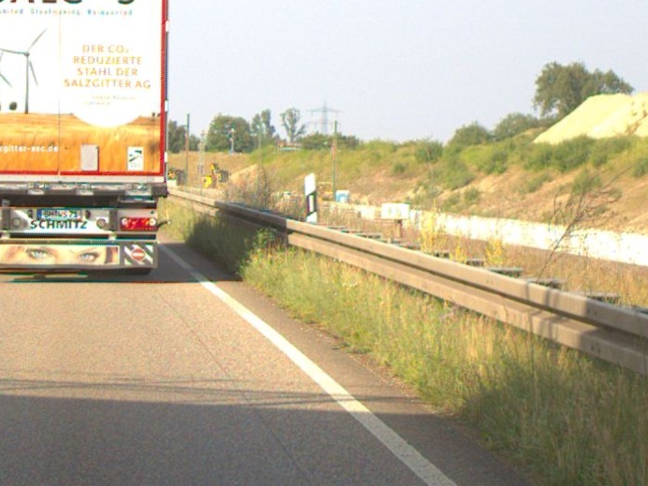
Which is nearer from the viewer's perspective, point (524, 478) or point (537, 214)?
point (524, 478)

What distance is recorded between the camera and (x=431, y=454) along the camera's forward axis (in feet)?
54.6

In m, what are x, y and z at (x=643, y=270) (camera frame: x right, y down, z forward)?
(1.82, 0.15, 18.45)

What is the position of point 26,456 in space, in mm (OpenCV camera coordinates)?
(-1501, 1076, 16196)

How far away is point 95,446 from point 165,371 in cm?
588

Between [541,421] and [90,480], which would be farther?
[541,421]

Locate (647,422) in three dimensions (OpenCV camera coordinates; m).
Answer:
(1.43, 0.79, 14.39)

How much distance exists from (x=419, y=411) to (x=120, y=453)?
11.2 feet

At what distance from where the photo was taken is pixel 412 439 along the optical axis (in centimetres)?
1741

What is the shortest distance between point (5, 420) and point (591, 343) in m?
3.43

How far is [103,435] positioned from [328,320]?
1184 cm

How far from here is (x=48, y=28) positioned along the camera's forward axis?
36.9 meters

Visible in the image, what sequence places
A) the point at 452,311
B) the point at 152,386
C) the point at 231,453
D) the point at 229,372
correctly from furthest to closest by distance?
the point at 452,311 > the point at 229,372 > the point at 152,386 > the point at 231,453

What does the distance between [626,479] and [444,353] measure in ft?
22.5

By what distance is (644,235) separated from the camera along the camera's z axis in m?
18.3

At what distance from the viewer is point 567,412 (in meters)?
16.3

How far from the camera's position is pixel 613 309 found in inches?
669

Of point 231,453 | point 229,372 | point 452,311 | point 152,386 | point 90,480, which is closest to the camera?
point 90,480

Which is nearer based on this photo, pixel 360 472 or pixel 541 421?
pixel 360 472

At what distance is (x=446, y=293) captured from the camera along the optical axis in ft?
83.6

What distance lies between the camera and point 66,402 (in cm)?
1976

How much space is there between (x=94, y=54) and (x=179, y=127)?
129 cm

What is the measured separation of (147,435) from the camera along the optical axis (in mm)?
17476
